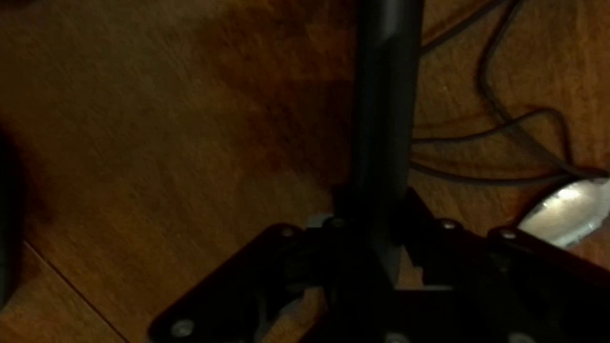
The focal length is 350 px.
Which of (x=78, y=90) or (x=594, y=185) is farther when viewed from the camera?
(x=594, y=185)

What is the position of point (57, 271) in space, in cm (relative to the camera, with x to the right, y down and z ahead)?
(-13.6, 5.4, 19.0)

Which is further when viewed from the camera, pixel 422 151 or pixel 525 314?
pixel 422 151

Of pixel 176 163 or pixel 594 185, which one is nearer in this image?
pixel 176 163

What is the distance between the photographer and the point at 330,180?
0.188m

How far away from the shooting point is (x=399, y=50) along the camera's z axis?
0.427ft

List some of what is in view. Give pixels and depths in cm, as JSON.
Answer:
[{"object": "black pole", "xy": [388, 95], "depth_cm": 13.5}]

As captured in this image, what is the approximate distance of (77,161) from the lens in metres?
0.170

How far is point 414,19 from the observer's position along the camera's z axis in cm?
12.8

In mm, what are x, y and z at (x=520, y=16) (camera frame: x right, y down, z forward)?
(102, -75, 169)

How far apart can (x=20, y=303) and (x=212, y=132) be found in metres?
0.148

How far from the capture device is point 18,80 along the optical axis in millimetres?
154

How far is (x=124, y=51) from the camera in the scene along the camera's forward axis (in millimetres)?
155

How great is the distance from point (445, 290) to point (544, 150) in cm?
14.3

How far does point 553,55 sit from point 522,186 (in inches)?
2.86

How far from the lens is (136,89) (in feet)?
0.528

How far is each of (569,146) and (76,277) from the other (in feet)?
0.934

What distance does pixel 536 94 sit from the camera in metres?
0.184
